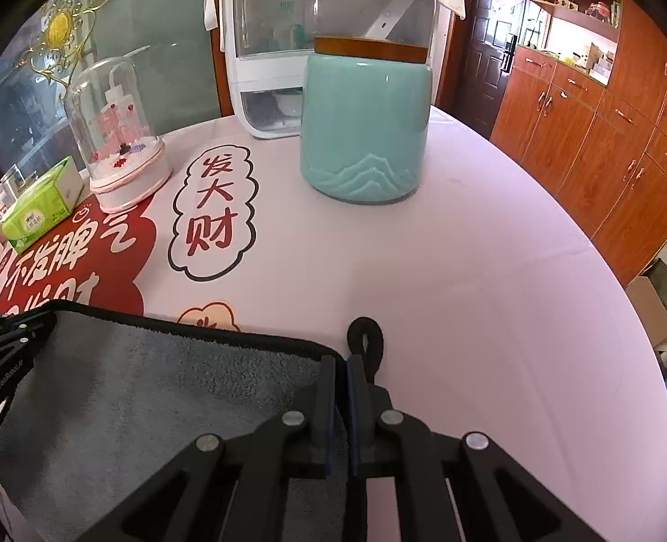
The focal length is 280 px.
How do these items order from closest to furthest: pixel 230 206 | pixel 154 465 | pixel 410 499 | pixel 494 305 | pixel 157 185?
pixel 410 499 < pixel 154 465 < pixel 494 305 < pixel 230 206 < pixel 157 185

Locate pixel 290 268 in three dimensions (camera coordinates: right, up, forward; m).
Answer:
(-0.030, 0.002, 0.190)

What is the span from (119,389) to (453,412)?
0.646ft

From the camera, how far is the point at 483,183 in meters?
0.277

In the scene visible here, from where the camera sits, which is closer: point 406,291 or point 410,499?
point 410,499

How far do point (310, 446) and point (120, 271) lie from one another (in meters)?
0.223

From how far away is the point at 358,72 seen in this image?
0.148 meters

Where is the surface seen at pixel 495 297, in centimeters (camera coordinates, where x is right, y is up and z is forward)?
(11.9, -1.8, 17.7)

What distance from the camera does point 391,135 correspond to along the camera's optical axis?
18.3 centimetres

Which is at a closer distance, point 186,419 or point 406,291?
point 186,419

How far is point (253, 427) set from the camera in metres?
0.113

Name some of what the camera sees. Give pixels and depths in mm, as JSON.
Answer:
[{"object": "round table", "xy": [497, 261], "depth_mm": 200}, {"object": "teal jar", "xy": [366, 125], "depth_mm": 177}, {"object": "white appliance", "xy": [266, 89], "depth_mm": 255}]

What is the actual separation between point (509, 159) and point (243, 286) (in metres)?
0.406

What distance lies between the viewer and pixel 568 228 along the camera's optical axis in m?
0.243

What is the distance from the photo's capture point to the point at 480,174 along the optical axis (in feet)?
0.952

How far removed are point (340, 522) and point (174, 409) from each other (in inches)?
3.91

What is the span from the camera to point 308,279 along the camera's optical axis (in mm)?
184

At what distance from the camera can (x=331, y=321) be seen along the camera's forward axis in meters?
0.165
